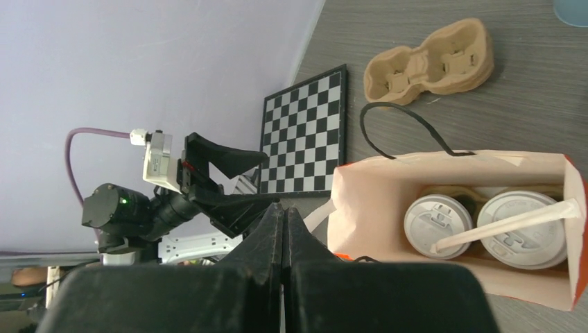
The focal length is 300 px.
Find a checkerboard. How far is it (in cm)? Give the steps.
Pixel: (303, 131)
Opposite edges: (300, 195), (304, 82)
Span in the image = sqrt((304 - 300)^2 + (195 - 82)^2) = 113 px
True span: about 30.6 cm
Depth = focal length * true span / span in the image = 300 * 30.6 / 113 = 81.2 cm
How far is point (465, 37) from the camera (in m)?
0.49
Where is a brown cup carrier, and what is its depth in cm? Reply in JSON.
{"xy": [444, 67], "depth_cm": 52.2}
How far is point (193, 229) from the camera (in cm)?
71.4
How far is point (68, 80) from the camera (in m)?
0.64
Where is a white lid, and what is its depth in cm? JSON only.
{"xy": [437, 218], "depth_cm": 41.0}
